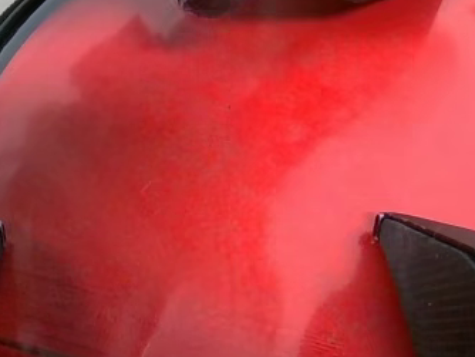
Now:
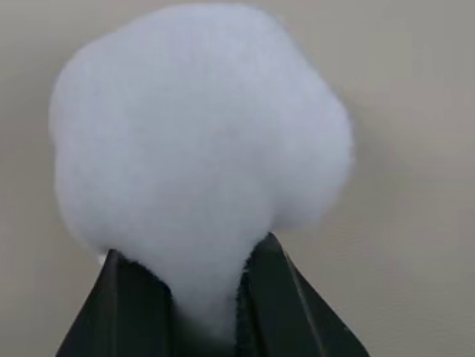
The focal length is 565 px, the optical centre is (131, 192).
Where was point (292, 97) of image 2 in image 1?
out of view
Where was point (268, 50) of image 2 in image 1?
out of view
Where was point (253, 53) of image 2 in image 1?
out of view
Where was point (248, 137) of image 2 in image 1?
out of view
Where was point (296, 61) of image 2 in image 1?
out of view
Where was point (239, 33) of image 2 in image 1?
out of view
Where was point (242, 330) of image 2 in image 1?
on the gripper
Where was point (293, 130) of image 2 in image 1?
out of view
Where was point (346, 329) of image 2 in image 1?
on the gripper
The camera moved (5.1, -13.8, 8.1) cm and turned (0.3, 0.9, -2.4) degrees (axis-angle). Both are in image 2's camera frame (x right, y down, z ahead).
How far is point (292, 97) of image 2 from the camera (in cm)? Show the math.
In image 1: out of view, so can't triangulate
Depth by eye ≈ 7.7 cm
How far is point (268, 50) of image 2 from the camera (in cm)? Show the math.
In image 1: out of view, so can't triangulate
Depth by eye ≈ 7.9 cm
